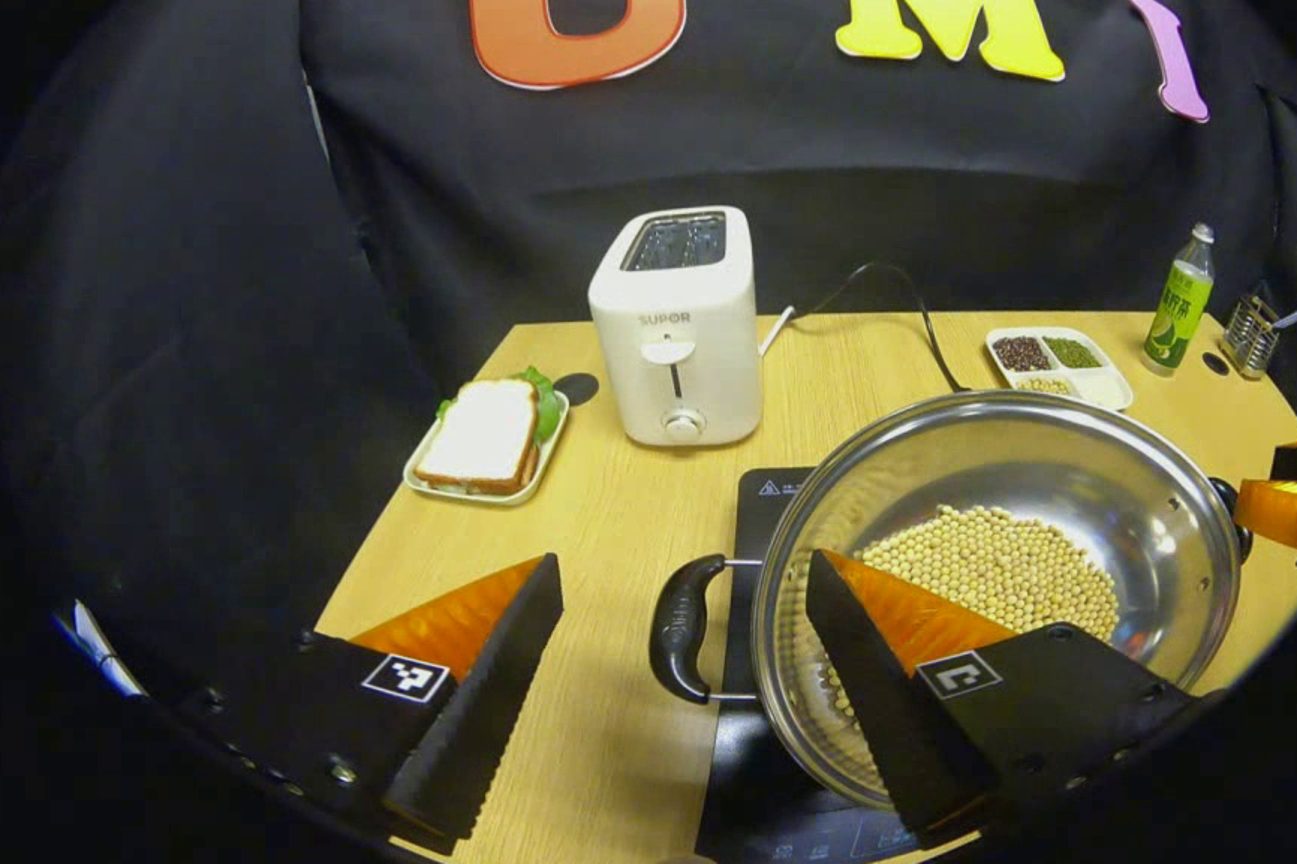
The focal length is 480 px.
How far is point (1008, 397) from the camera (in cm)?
22.7
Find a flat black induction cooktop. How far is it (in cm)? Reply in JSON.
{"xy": [772, 499], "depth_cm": 25.8}
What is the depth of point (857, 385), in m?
0.44
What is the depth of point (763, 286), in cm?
63.6
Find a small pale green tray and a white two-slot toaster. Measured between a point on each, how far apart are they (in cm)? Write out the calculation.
Small pale green tray: pixel (502, 500), depth ≈ 35.2 cm
White two-slot toaster: pixel (679, 328), depth ≈ 32.9 cm
Gap in the image plane ≈ 21.1 cm
Depth gap = 35.2 - 32.9 = 2.3 cm
Total distance = sqrt(gap in the image plane^2 + depth gap^2) = sqrt(21.1^2 + 2.3^2) = 21.2 cm
